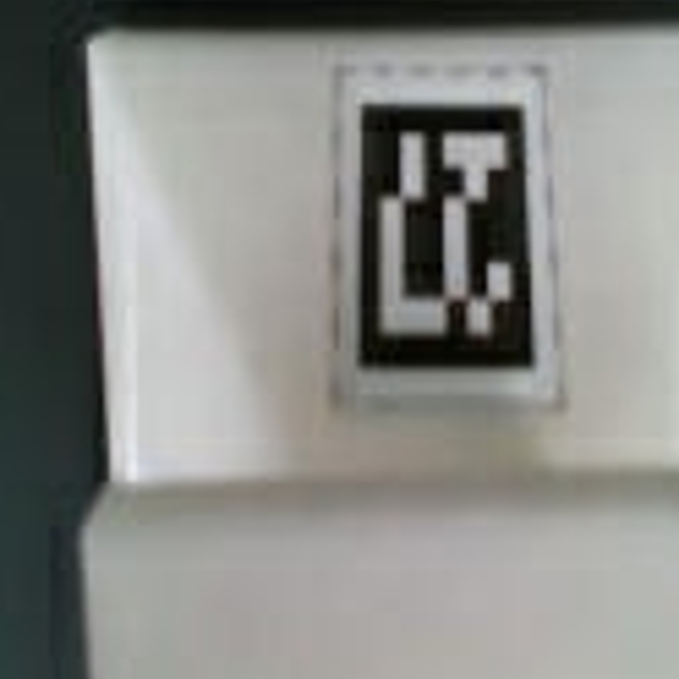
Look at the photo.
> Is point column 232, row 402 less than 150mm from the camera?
Yep
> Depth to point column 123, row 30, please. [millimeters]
119mm
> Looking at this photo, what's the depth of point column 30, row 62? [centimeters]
12.0cm
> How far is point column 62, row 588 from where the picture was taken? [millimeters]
130mm
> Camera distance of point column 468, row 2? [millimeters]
116mm
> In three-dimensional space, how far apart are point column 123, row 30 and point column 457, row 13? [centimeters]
4.5cm
